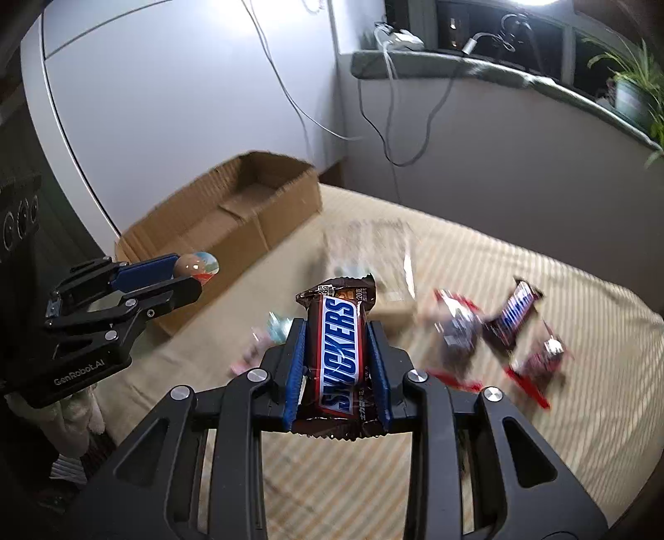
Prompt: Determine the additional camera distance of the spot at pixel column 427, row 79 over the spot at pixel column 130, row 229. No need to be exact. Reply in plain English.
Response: 6 inches more distance.

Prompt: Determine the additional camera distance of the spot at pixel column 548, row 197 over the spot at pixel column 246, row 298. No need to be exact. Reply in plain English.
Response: 6 inches more distance.

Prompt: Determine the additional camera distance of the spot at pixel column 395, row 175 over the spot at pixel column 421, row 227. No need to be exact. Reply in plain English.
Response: 15 inches more distance.

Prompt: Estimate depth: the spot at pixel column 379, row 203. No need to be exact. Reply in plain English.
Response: Close to 13 inches.

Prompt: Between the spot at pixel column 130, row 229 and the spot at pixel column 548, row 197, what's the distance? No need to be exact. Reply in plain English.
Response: They're about 31 inches apart.

